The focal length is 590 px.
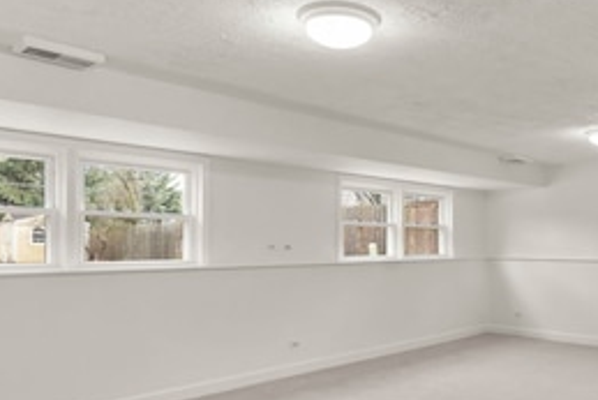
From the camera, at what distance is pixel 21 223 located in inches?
186

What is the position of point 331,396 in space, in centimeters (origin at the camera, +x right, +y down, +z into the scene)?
(32, 169, 499)

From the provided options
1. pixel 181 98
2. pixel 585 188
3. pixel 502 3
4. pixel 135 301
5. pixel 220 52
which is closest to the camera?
pixel 502 3

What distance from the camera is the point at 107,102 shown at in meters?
3.94

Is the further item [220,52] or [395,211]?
[395,211]

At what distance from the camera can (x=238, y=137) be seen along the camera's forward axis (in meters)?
4.51

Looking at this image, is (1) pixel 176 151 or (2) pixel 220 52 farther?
(1) pixel 176 151

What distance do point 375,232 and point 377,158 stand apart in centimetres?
194

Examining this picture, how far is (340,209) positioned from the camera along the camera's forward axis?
6427 mm

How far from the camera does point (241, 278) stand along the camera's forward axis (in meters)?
5.59

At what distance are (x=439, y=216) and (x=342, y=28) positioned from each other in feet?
18.0

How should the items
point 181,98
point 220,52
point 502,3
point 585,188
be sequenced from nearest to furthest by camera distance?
point 502,3
point 220,52
point 181,98
point 585,188

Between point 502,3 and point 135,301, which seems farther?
point 135,301

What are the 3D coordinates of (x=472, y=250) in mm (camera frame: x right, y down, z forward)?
(2484, 718, 7941)

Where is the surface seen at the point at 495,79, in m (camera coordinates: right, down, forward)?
(1.30, -0.78, 3.70)

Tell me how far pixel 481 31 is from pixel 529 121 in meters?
2.19

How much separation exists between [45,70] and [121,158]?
1.37 metres

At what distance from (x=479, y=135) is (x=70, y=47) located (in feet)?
11.6

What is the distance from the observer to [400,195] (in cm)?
727

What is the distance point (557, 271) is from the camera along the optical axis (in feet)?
23.9

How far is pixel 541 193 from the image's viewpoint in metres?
7.50

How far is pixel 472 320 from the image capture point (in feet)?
25.9

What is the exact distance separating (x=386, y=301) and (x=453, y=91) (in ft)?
11.2
